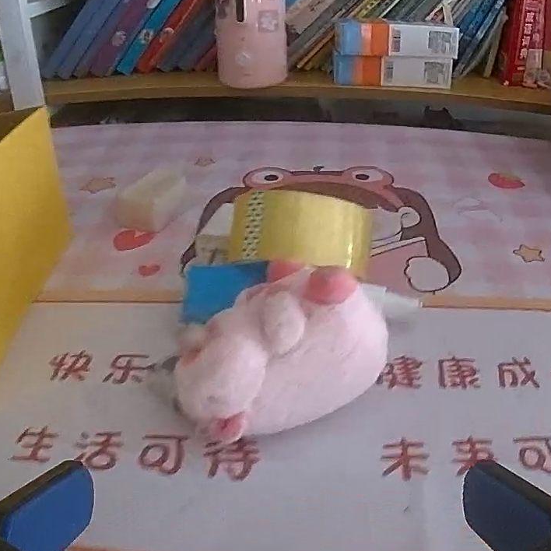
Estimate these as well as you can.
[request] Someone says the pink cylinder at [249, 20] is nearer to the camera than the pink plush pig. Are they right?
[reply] No
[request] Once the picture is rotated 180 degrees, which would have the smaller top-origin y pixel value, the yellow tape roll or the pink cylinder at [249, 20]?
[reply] The yellow tape roll
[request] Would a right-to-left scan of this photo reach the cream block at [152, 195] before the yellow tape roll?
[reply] No
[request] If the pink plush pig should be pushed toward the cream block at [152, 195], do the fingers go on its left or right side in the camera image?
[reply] Right
